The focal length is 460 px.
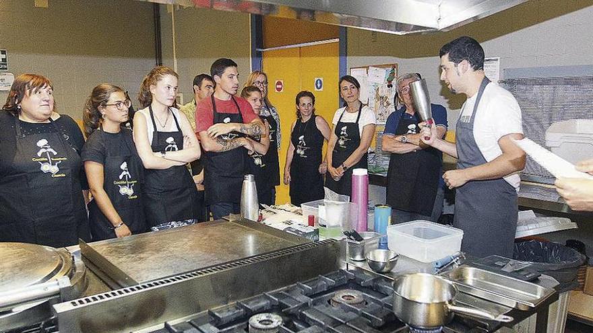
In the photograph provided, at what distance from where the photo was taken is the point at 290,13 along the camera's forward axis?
56.8 inches

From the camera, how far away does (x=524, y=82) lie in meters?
3.26

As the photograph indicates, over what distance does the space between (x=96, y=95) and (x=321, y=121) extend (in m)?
2.08

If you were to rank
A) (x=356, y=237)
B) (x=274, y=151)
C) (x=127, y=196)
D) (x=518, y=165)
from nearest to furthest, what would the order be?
(x=356, y=237) → (x=518, y=165) → (x=127, y=196) → (x=274, y=151)

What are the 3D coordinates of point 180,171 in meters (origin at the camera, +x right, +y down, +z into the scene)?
(-0.70, 0.03, 2.78)

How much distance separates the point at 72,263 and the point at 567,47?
3194 millimetres

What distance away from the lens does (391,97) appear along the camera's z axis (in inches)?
166

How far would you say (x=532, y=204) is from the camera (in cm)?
286

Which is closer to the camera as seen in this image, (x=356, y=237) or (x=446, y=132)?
(x=356, y=237)

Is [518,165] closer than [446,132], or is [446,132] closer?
[518,165]

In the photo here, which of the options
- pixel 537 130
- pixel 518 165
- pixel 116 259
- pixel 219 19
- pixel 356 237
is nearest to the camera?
pixel 116 259

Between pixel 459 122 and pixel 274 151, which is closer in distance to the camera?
pixel 459 122

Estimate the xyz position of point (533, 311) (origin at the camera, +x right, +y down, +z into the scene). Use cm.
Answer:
(64, 39, 125)

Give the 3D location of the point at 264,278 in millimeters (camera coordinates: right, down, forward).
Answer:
(-93, 327, 1349)

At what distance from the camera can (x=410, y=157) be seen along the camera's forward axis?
3.47 metres

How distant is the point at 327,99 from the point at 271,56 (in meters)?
1.09

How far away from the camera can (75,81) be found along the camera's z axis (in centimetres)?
590

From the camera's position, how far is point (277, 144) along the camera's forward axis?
13.6ft

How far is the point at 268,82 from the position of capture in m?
5.71

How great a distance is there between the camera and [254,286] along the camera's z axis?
4.37 feet

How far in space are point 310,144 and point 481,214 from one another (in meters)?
2.19

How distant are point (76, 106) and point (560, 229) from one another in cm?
552

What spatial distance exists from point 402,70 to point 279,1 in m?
3.00
